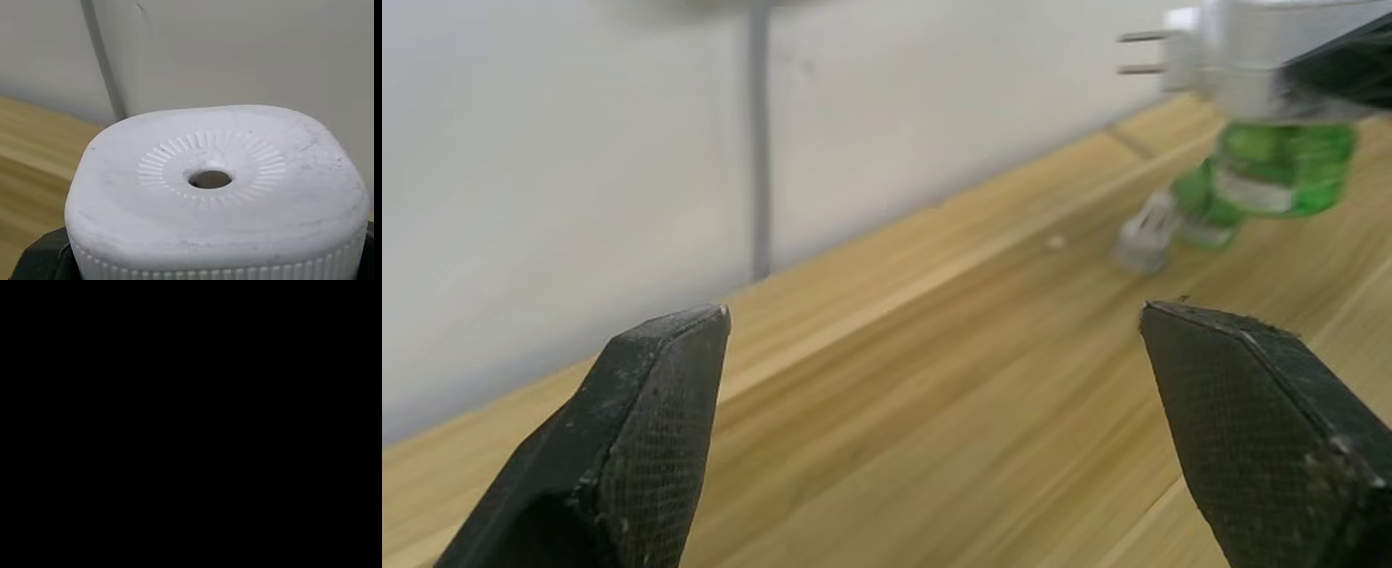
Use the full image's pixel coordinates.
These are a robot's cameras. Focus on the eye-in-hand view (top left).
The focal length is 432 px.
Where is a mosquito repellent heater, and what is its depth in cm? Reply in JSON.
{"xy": [219, 242], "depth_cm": 6.6}
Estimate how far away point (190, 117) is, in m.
0.10
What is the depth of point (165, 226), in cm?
7.0
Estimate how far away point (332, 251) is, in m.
0.07
